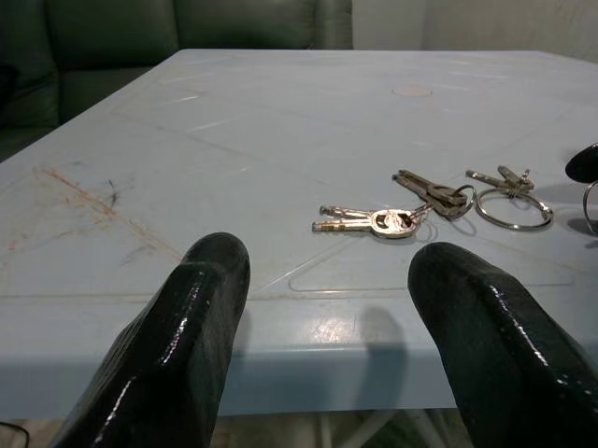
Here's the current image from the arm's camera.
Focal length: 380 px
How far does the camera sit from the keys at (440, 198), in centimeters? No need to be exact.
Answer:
24 centimeters.
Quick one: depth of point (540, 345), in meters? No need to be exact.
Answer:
Looks like 0.06 meters.
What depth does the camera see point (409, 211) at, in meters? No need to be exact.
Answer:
Close to 0.23 meters.
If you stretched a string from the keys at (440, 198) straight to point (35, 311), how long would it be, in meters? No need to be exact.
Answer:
Around 0.23 meters, point to point.
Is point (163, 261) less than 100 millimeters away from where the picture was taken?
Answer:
No
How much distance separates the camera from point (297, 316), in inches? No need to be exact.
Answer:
Close to 7 inches.
